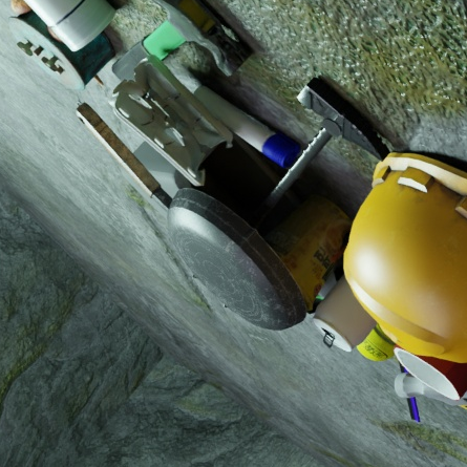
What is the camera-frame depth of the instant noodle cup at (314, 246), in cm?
109.8
